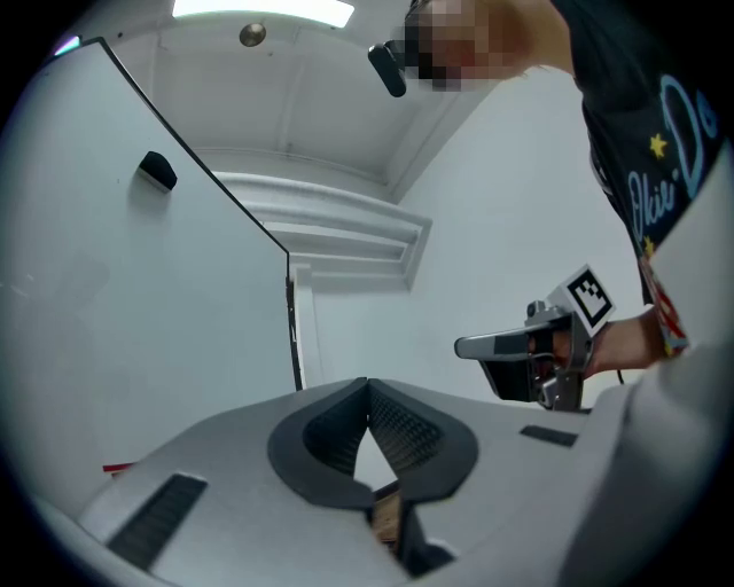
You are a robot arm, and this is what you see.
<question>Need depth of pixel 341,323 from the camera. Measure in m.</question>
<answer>~1.24 m</answer>
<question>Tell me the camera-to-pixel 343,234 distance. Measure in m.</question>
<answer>~1.38 m</answer>
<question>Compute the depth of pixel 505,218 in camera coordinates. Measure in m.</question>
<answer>~0.79 m</answer>
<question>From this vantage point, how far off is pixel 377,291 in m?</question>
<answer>~1.49 m</answer>
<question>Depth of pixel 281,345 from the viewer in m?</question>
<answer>~0.68 m</answer>
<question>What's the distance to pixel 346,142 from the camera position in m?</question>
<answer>~1.63 m</answer>
